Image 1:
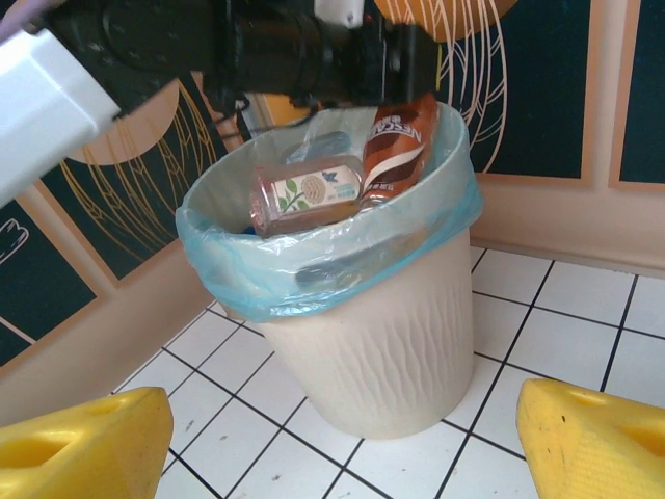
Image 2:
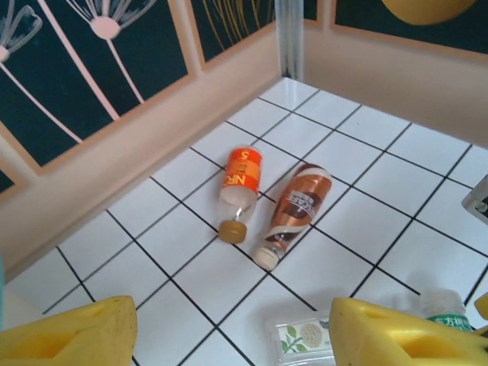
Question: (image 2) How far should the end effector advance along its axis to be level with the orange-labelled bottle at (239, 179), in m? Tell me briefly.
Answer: Roughly 0.375m ahead of the tips.

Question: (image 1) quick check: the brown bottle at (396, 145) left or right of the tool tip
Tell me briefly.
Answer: Hmm, right.

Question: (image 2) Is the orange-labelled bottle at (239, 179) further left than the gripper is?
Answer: No.

